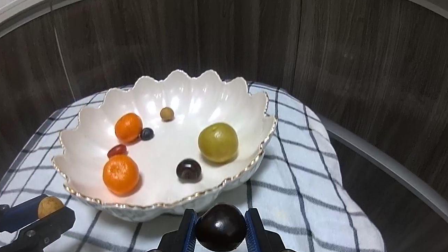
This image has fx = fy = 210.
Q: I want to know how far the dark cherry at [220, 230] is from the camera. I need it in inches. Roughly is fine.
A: 4in or so.
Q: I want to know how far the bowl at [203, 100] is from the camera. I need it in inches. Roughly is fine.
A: 13in or so.
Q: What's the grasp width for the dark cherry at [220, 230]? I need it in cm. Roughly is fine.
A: It measures about 3cm.
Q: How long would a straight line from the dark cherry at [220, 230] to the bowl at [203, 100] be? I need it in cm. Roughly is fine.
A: That's roughly 27cm.
